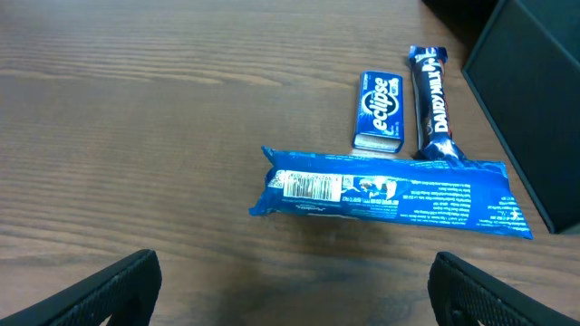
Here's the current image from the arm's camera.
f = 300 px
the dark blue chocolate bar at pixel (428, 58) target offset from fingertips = right by 13 centimetres, then up by 4 centimetres, then forward by 22 centimetres
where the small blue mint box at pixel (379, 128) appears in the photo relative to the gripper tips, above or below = above
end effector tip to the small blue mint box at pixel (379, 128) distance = 17 centimetres
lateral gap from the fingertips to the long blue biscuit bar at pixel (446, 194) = right by 10 centimetres
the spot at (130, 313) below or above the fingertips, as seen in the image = below
